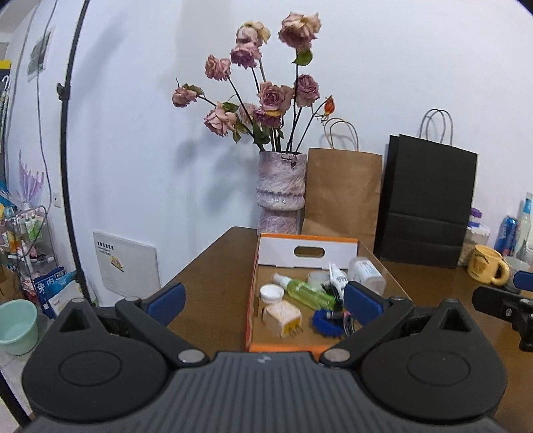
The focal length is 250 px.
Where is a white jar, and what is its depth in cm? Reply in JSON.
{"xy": [271, 293], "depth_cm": 41.8}
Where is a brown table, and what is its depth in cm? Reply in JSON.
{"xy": [207, 263], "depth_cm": 54.3}
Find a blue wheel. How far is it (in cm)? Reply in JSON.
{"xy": [325, 322], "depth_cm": 33.2}
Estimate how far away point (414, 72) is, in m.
0.546
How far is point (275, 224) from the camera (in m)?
0.668
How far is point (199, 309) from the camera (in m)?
0.382
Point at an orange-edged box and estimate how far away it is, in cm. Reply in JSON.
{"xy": [308, 253], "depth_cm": 55.4}
